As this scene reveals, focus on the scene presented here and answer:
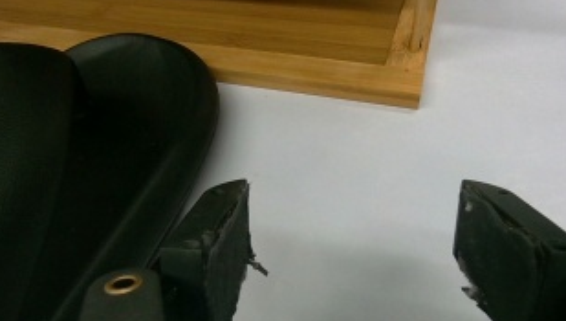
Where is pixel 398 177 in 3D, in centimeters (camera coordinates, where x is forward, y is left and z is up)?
(17.0, -5.0, -0.7)

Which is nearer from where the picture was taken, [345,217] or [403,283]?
[403,283]

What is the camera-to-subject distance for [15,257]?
112 mm

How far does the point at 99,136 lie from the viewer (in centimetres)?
18.4

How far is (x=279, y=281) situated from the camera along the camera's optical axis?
5.69 inches

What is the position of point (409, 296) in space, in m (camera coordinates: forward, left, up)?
(0.134, -0.044, -0.048)

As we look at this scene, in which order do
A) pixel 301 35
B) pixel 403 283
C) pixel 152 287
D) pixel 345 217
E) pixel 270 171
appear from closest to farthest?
1. pixel 152 287
2. pixel 403 283
3. pixel 345 217
4. pixel 270 171
5. pixel 301 35

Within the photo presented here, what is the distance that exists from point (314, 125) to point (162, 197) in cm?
8.1

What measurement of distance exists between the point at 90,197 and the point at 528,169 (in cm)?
17.9

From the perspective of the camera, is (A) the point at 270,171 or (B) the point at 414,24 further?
(B) the point at 414,24

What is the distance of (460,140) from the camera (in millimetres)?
179

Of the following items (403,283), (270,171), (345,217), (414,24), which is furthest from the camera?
(414,24)

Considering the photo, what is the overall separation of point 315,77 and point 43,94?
12.0 centimetres

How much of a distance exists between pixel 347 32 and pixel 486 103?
92 mm

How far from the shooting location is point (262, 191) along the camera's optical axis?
6.81 inches

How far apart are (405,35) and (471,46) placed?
0.041m

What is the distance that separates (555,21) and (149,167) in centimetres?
24.9

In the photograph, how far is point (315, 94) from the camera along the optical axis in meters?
0.211

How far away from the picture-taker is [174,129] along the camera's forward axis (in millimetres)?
176

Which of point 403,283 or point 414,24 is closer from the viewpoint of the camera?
point 403,283

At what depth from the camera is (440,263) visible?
0.461ft

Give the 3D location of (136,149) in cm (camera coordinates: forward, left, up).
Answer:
(17.4, 6.1, 0.4)

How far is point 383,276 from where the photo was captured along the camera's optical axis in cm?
14.0
